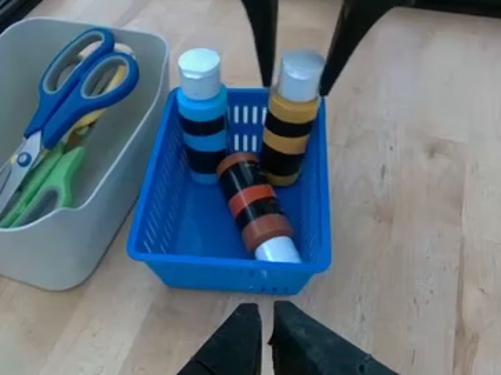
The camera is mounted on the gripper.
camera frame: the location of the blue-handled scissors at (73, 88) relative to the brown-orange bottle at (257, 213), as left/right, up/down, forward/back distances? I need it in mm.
left 131 mm / up 93 mm / forward 36 mm
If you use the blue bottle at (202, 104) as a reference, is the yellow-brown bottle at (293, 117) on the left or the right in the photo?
right
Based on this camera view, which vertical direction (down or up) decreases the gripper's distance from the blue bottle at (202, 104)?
up
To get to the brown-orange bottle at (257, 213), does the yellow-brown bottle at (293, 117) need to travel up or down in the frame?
down
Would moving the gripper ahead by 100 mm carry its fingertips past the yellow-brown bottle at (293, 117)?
no
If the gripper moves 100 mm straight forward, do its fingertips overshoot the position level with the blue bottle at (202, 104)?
no
